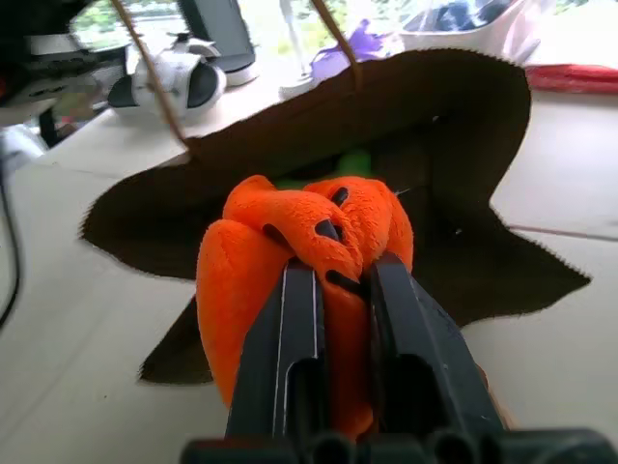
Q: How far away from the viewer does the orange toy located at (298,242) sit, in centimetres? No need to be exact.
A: 9
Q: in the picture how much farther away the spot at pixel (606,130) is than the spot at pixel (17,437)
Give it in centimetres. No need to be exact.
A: 6
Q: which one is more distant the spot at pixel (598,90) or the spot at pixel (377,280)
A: spot at pixel (598,90)
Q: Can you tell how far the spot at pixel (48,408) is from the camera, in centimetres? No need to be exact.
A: 29
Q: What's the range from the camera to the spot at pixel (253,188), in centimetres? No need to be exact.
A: 13
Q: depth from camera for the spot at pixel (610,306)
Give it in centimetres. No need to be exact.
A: 22
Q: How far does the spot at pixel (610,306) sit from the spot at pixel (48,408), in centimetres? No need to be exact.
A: 39
